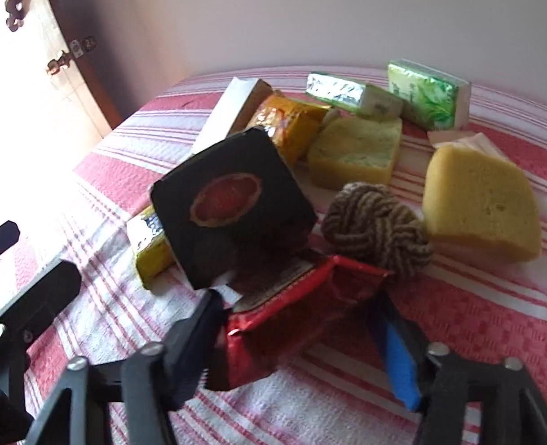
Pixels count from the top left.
Question: camera to pixel [171, 299] longer than camera to the red packet at [283, 313]? Reply YES or NO.
Answer: YES.

Question: Guess how far the black box at [232, 205] is from the lens. Roughly is fine.
Answer: 10 cm.

Question: Give the depth of the striped bench at [346, 434] relative to the camera. Roughly is fine.
Answer: 8 cm.

Question: Depth comparison between pixel [387, 183] and pixel [339, 315]: which is farther?
Answer: Pixel [387, 183].

Question: Between pixel [353, 323] and pixel [105, 30], which is at greater depth?
Answer: Pixel [105, 30].

